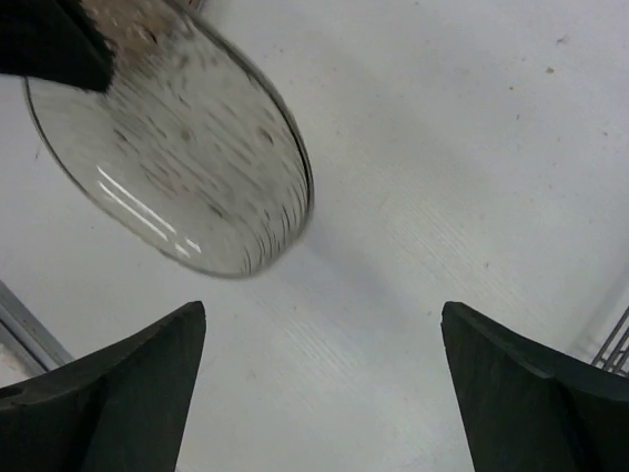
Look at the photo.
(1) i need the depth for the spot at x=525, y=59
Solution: approximately 367 mm
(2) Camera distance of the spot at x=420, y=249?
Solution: approximately 374 mm
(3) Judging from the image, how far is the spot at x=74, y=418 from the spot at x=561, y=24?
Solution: approximately 437 mm
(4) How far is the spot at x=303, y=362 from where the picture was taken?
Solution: approximately 385 mm
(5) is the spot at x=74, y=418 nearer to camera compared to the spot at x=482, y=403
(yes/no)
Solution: yes
